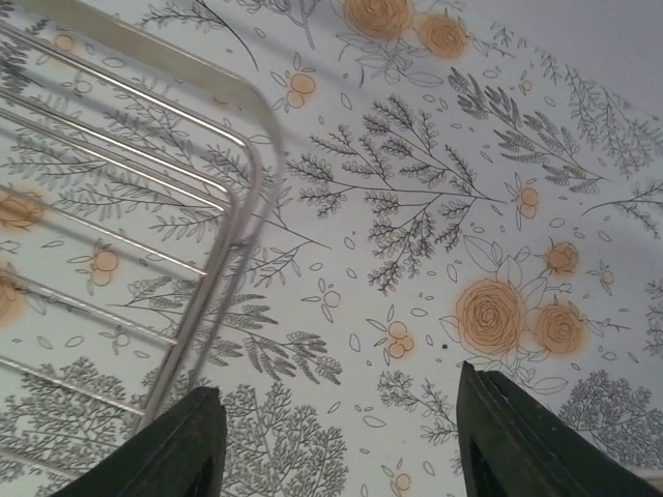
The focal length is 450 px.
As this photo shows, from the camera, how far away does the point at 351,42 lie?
0.242 metres

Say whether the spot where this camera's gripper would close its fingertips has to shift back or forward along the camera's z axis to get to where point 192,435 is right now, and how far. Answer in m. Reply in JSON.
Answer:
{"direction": "back", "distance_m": 0.020}

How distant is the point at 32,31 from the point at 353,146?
0.165 metres

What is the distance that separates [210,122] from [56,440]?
15.9 centimetres

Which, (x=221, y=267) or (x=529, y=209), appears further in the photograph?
(x=529, y=209)

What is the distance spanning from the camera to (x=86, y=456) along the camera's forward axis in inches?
7.44

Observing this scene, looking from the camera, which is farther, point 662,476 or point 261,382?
point 662,476

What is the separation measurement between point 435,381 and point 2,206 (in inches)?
8.63

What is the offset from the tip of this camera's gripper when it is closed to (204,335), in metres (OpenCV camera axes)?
(-0.060, 0.006, 0.110)

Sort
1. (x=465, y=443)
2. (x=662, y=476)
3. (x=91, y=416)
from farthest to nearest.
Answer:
(x=662, y=476)
(x=91, y=416)
(x=465, y=443)

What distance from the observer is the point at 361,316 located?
220 mm

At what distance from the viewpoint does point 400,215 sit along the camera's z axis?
9.13 inches

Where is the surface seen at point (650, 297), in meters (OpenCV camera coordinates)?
(0.182, 0.028, 0.252)

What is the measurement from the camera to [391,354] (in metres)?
0.220

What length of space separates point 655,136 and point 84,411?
34.5 cm

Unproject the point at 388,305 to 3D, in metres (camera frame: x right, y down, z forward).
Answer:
(0.029, 0.029, 0.224)

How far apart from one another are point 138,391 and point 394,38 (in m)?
0.223

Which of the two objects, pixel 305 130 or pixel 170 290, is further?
pixel 305 130

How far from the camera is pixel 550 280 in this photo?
0.243 m

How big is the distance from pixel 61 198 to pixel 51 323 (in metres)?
0.057

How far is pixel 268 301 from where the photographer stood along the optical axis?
0.699ft

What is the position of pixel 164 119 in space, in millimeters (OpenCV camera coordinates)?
(-82, -63, 217)

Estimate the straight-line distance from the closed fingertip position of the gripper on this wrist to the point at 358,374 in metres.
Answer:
0.124

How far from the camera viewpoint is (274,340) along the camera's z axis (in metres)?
0.211

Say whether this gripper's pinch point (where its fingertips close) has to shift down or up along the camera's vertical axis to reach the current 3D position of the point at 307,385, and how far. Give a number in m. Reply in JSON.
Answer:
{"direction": "down", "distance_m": 0.030}

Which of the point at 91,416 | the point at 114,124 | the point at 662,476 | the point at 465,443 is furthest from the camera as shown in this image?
the point at 662,476

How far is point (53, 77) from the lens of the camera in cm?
21.1
